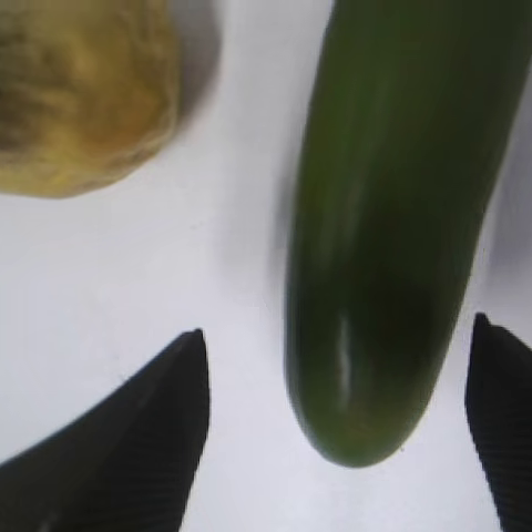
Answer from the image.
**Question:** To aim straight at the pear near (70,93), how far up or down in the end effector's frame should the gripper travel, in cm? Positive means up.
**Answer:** +5.5

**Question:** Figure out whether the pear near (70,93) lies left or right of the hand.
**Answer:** left

